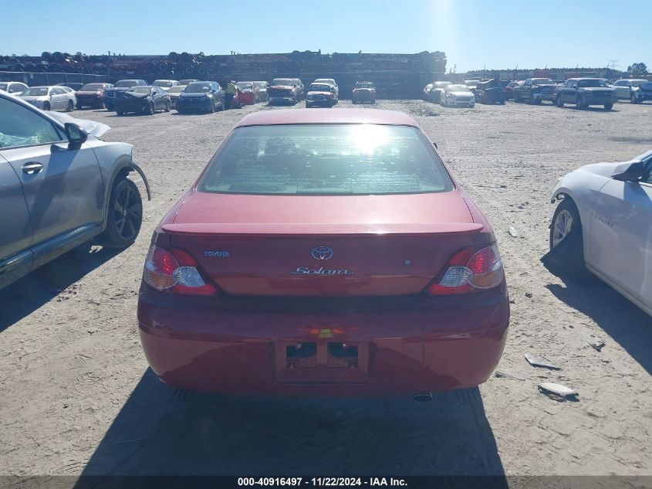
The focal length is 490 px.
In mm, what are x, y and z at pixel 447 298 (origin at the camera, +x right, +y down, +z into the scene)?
(578, 256, 2332)

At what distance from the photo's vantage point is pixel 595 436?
2.67 meters

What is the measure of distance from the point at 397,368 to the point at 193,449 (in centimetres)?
117

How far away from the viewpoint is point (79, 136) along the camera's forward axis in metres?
4.76

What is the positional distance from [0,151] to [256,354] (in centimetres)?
301

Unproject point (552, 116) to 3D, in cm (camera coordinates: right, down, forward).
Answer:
(1163, -659, 2531)

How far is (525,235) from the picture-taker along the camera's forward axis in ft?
20.1

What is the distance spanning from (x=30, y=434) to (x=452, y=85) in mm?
37432

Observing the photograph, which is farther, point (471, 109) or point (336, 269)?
point (471, 109)

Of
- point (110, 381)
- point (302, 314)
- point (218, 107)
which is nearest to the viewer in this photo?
point (302, 314)

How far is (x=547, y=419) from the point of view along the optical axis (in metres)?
2.82

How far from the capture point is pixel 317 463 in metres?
2.46

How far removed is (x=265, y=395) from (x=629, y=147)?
49.2 ft

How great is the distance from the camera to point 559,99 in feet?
106

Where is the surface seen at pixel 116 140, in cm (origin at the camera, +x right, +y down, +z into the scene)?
(-664, -331, 1561)

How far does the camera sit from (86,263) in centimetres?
531

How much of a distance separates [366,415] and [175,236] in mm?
1479

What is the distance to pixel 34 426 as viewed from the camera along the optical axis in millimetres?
2750

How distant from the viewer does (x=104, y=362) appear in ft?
11.1

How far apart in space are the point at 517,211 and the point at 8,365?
6424 mm

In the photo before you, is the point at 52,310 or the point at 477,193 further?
the point at 477,193

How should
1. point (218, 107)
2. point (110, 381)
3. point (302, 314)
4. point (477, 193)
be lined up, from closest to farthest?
point (302, 314) < point (110, 381) < point (477, 193) < point (218, 107)
